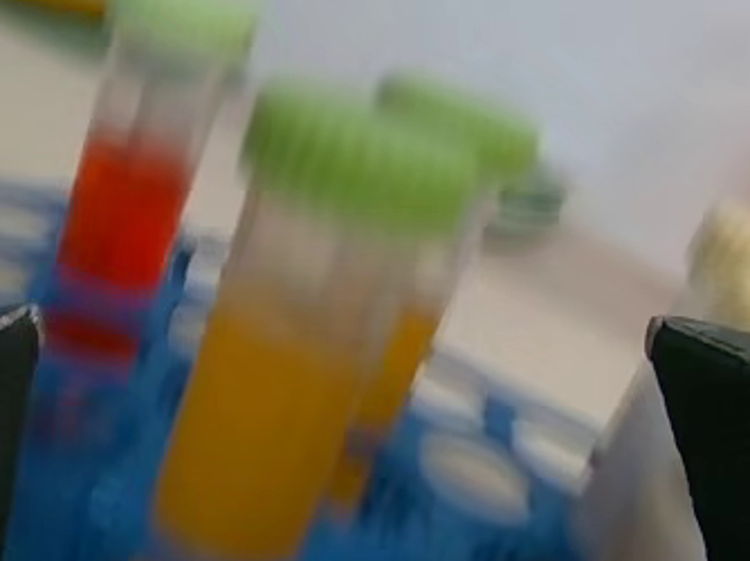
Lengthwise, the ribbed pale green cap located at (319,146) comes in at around 3.2 cm.
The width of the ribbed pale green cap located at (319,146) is 1.4 cm.
